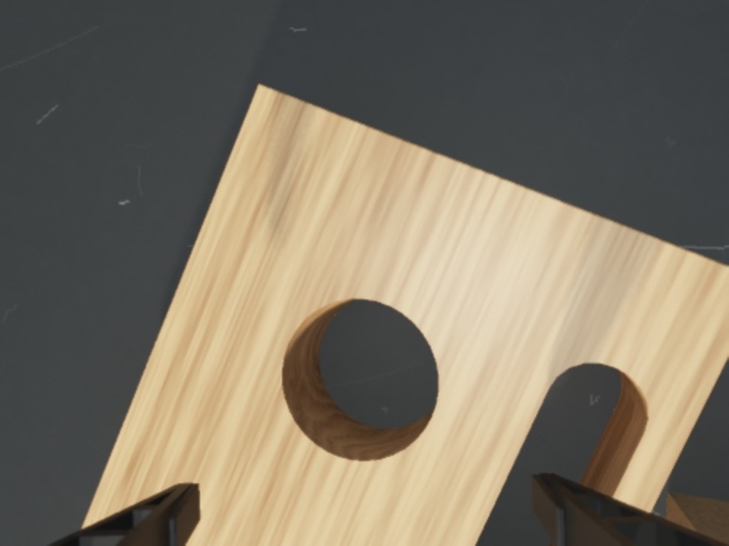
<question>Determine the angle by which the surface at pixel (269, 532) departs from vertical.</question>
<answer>90°</answer>
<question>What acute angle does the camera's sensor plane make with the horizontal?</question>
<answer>14°</answer>
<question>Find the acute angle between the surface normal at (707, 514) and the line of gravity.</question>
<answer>90°</answer>
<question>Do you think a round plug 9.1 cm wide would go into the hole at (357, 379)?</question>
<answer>no</answer>
